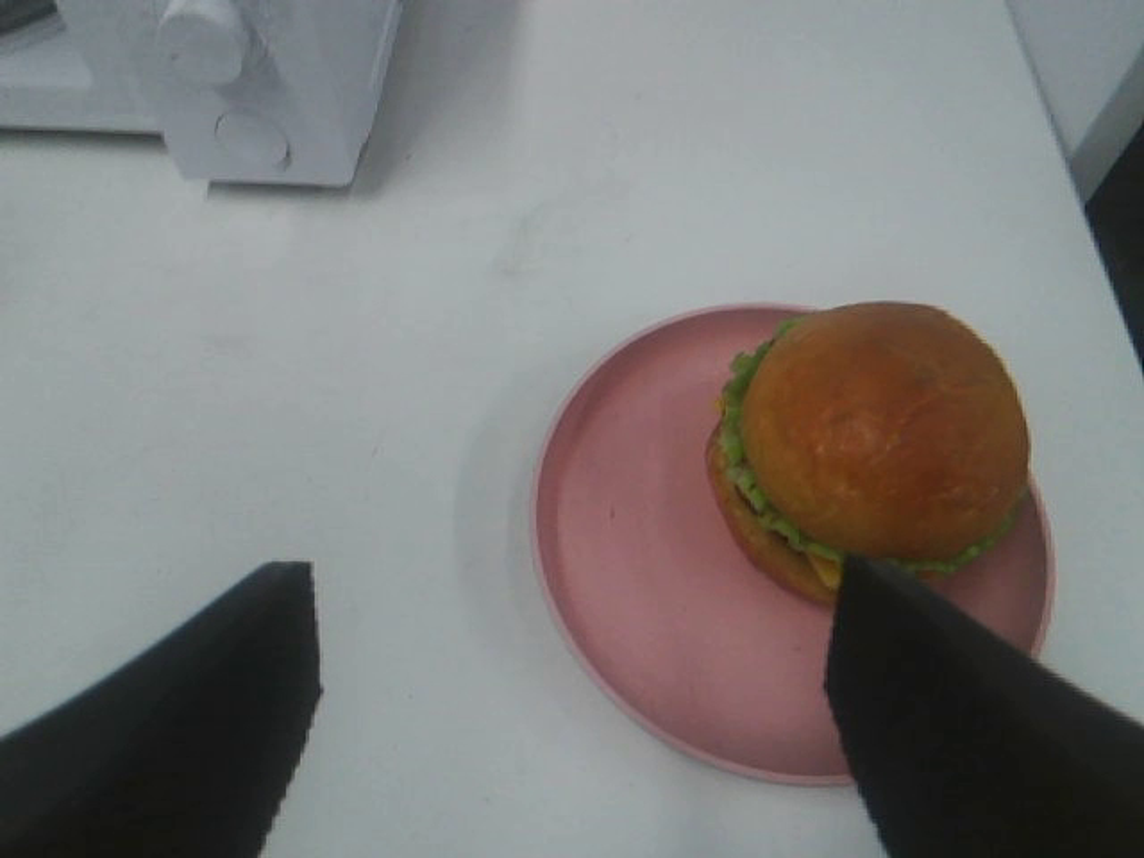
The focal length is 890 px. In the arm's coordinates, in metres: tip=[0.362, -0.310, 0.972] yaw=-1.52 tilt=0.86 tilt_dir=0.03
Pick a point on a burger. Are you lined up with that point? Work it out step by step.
Burger: at (876, 449)
Spot straight below the gripper: (544, 788)
Error right in the picture ≈ 0.111 m
Error up in the picture ≈ 0.098 m
Picture right, in the arm's axes = (cos(yaw), sin(yaw)) = (cos(-1.52), sin(-1.52)) = (0.051, -0.999)
Picture up, in the arm's axes = (-sin(yaw), cos(yaw)) = (0.999, 0.051)
Move = error right * picture right + error up * picture up = 0.111 * (0.051, -0.999) + 0.098 * (0.999, 0.051) = (0.104, -0.106) m
Goal = tip + move = (0.362, -0.310) + (0.104, -0.106) = (0.466, -0.416) m
Distance to move = sqrt(0.104^2 + (-0.106)^2) = 0.148 m
Lined up (within 0.02 m)? 0.148 >= 0.02, so no
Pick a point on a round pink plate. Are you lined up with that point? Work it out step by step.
Round pink plate: at (626, 538)
Spot straight below the gripper: (544, 788)
Error right in the picture ≈ 0.035 m
Error up in the picture ≈ 0.099 m
Picture right, in the arm's axes = (cos(yaw), sin(yaw)) = (cos(-1.52), sin(-1.52)) = (0.051, -0.999)
Picture up, in the arm's axes = (-sin(yaw), cos(yaw)) = (0.999, 0.051)
Move = error right * picture right + error up * picture up = 0.035 * (0.051, -0.999) + 0.099 * (0.999, 0.051) = (0.101, -0.030) m
Goal = tip + move = (0.362, -0.310) + (0.101, -0.030) = (0.463, -0.340) m
Distance to move = sqrt(0.101^2 + (-0.030)^2) = 0.105 m
Lined up (within 0.02 m)? 0.105 >= 0.02, so no
